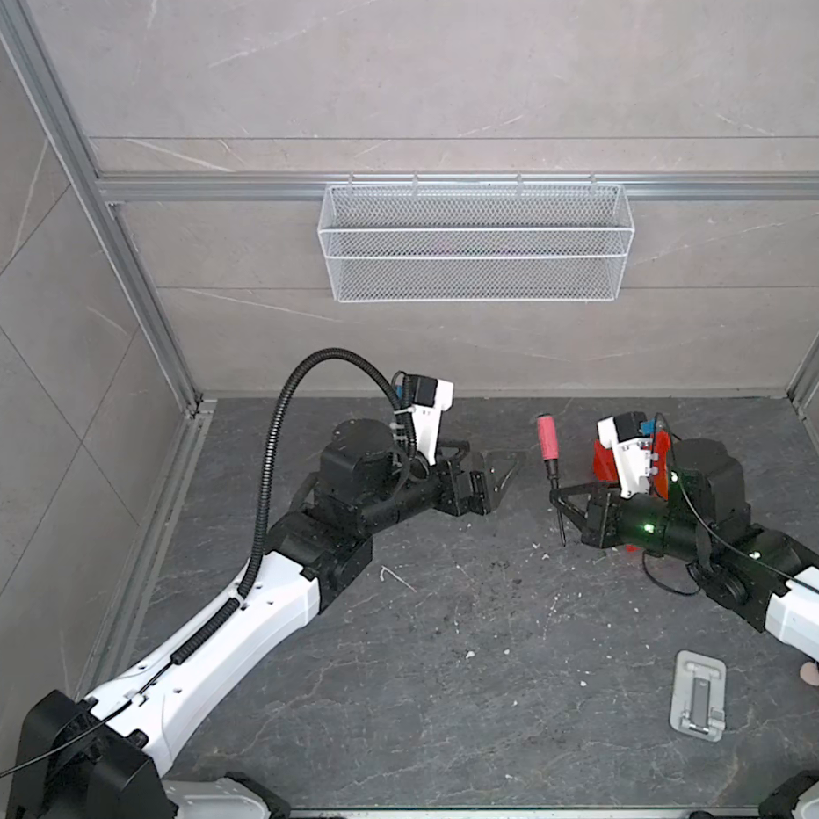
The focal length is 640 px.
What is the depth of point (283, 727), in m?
0.847
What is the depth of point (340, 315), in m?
1.167
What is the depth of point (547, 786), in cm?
80.1
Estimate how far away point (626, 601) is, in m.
0.966
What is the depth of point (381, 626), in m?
0.938
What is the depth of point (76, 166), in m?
0.886
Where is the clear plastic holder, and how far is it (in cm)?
(698, 704), 84.8 cm
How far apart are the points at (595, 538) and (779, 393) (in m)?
0.793
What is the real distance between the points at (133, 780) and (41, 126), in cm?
85.9
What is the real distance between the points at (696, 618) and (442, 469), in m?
0.513
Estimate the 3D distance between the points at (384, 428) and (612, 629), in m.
0.527
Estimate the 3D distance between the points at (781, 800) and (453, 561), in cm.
52.1
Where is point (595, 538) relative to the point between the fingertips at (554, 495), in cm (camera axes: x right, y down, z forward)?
3.1, 3.9, -9.5
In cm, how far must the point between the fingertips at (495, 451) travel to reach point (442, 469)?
10.8
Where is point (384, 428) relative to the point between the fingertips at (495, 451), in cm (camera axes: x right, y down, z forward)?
-11.0, -2.2, -14.6
